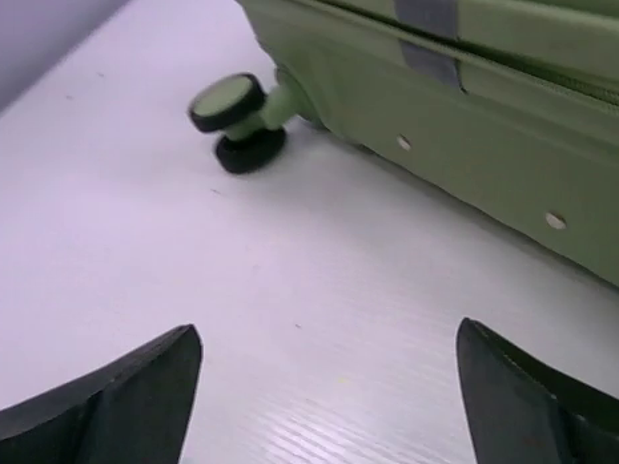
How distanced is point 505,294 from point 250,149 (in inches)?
7.71

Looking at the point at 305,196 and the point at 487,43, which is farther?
the point at 305,196

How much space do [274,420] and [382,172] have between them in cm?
16.6

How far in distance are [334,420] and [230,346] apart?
75 mm

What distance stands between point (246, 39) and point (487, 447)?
0.46 metres

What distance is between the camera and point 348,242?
0.994ft

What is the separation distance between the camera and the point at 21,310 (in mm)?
353

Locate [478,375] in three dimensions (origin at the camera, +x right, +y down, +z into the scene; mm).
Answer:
(43, 36, 128)

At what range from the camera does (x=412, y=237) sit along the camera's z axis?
0.954 ft

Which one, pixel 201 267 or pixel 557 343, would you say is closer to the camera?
pixel 557 343

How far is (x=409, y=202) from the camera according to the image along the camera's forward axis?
0.31m

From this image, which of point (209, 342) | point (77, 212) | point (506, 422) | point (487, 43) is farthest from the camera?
point (77, 212)

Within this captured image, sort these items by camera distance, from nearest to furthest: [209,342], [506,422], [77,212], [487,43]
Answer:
1. [506,422]
2. [487,43]
3. [209,342]
4. [77,212]

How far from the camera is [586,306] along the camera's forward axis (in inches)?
9.12

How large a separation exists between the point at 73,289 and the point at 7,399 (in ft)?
0.25

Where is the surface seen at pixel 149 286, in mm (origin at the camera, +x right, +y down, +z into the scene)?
(-98, 34, 330)

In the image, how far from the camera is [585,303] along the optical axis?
23.2 centimetres

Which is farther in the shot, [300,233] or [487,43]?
[300,233]

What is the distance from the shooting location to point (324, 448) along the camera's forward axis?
0.23 meters

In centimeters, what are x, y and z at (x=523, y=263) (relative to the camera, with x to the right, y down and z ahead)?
(10.8, 1.6, 25.7)

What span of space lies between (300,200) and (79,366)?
0.534 feet

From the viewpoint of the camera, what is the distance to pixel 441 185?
0.28 m

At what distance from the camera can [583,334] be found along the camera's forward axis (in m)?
0.22
